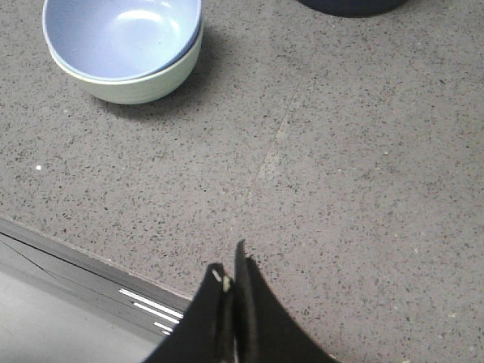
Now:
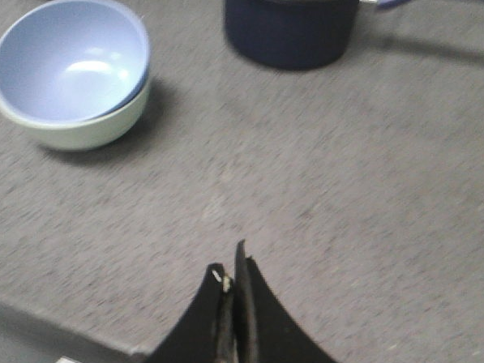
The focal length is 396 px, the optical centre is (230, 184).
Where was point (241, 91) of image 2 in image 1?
[298, 40]
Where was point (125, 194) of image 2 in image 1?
[181, 150]
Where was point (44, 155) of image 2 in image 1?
[100, 108]
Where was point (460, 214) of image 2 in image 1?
out of view
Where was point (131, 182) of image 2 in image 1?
[186, 138]
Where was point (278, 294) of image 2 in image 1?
[337, 256]
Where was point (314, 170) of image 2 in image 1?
[376, 128]
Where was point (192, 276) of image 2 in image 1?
[250, 235]
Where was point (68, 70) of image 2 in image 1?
[118, 18]
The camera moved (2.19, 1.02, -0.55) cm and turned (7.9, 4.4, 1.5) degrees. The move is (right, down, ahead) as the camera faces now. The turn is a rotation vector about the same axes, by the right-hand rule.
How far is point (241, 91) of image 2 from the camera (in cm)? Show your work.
Same point in image 1: (298, 40)
Lens distortion: small
With the camera's turn undone = (298, 40) rotated by (-7.9, -4.4, -1.5) degrees = (262, 99)
Shift in x = 262 − 241 = 21 px
Pixels from centre = 262 − 230 = 32 px
Depth = (focal length × move right − pixels from centre × move ahead) ÷ shift = (396 × 2.19 − 32 × (-0.55)) ÷ 21 = (867.24 − (-17.6)) ÷ 21 = 884.84 ÷ 21 = 42.1 cm
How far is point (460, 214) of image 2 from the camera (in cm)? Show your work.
Same point in image 1: out of view, so can't triangulate
Depth ≈ 33.4 cm
